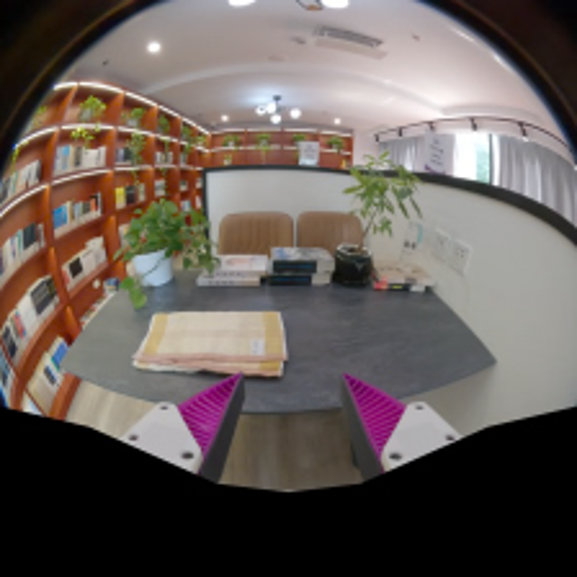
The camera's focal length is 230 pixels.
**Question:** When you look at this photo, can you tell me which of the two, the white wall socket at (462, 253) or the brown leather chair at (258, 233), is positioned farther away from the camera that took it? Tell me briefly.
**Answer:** Probably the brown leather chair.

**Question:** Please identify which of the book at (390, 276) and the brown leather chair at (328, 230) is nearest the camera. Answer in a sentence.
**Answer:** It looks like the book is nearer.

